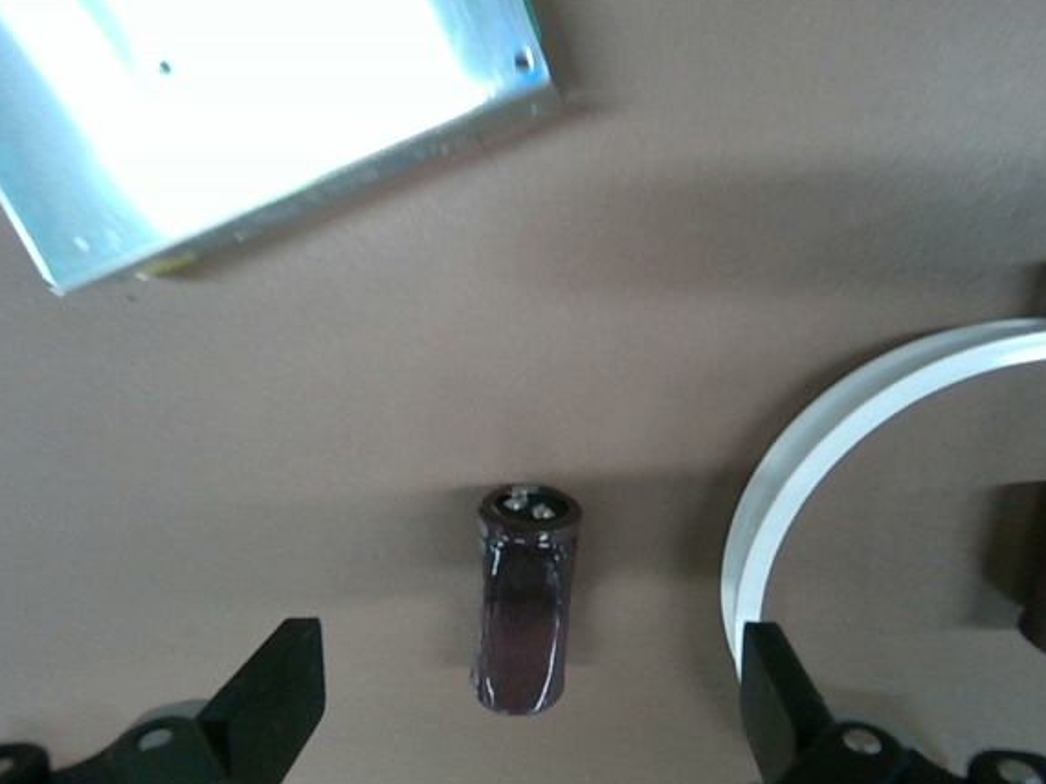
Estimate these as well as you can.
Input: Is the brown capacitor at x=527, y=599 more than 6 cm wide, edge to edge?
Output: no
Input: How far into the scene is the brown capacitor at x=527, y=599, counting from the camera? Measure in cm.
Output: 20.0
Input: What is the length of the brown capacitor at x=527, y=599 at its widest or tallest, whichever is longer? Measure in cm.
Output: 6.8
